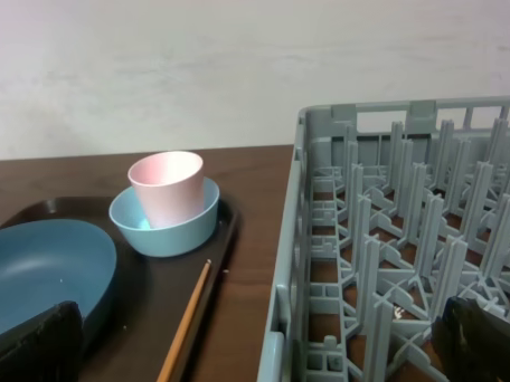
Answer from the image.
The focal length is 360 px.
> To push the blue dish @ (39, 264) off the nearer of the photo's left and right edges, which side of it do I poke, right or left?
right
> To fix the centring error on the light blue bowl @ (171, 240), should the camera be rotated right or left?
left
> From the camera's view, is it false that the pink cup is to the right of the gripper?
yes
